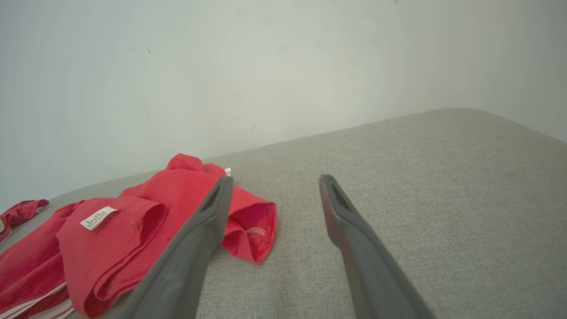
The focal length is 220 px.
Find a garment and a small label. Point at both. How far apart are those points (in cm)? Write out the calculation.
Garment: at (107, 255), depth ≈ 20.4 cm
Small label: at (97, 217), depth ≈ 23.2 cm
Difference across the image ≈ 4.7 cm
Depth difference = 23.2 − 20.4 = 2.8 cm
Total distance = √(difference across the image² + depth difference²) = √(4.7² + 2.8²) = 5.5 cm
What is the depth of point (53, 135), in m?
0.635
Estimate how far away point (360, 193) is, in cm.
25.1
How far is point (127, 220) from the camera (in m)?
0.222
